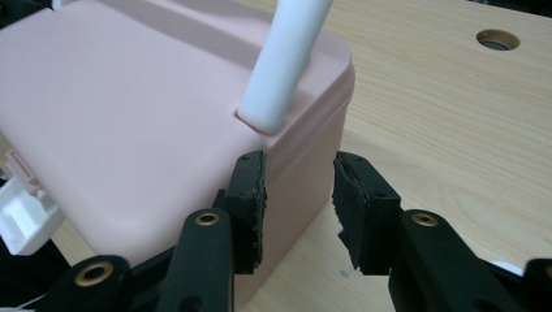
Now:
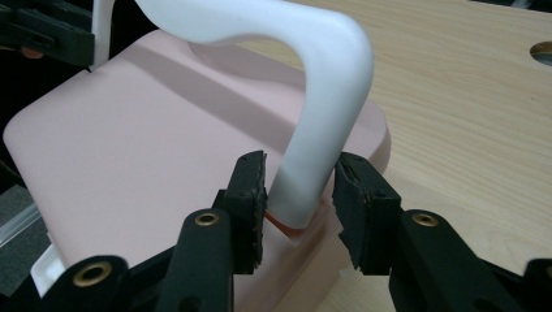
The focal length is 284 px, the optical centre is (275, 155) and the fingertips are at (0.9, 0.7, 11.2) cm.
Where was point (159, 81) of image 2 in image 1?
[128, 18]
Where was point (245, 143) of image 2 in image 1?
[216, 65]
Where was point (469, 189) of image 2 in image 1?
[423, 150]
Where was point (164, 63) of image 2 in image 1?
[134, 3]
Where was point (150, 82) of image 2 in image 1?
[118, 19]
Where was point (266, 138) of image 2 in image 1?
[233, 57]
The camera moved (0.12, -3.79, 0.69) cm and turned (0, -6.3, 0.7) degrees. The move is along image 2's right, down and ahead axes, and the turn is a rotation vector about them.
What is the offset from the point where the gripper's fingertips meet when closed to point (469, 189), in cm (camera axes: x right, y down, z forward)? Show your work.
In image 1: (423, 150)
Lens distortion: small
With the camera's turn undone = (423, 150) rotated by (0, 6.3, -0.7) degrees = (465, 148)
Shift in y = 148 - 189 = -41 px
Pixels from centre = 148 - 155 = -7 px
Depth = (focal length × move down - pixels from centre × move ahead) / shift = (284 × (-3.79) - (-7) × 0.69) / (-41) = (-1076.36 - (-4.83)) / (-41) = -1071.53 / (-41) = 26.1 cm
Right of the camera = (x - centre x) × depth / focal length = (469 - 275) × 26.1 / 284 = 17.8 cm
Down from the camera = (y - centre y) × depth / focal length = (189 - 155) × 26.1 / 284 = 3.1 cm
Offset = (right, down, depth) - fingertips = (17.8, 3.1, 26.1) - (0.9, 0.7, 11.2) = (16.9, 2.4, 14.9) cm
Between the fingers? no
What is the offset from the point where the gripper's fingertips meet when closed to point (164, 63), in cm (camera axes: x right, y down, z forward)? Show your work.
In image 1: (134, 3)
Lens distortion: small
With the camera's turn undone = (134, 3) rotated by (0, 6.3, -0.7) degrees = (169, 12)
Shift in y = 12 - 63 = -51 px
Pixels from centre = 12 - 155 = -143 px
Depth = (focal length × move down - pixels from centre × move ahead) / shift = (284 × (-3.79) - (-143) × 0.69) / (-51) = (-1076.36 - (-98.67)) / (-51) = -977.69 / (-51) = 19.2 cm
Right of the camera = (x - centre x) × depth / focal length = (164 - 275) × 19.2 / 284 = -7.5 cm
Down from the camera = (y - centre y) × depth / focal length = (63 - 155) × 19.2 / 284 = -6.2 cm
Offset = (right, down, depth) - fingertips = (-7.5, -6.2, 19.2) - (0.9, 0.7, 11.2) = (-8.4, -6.9, 8.0) cm
Between the fingers? no
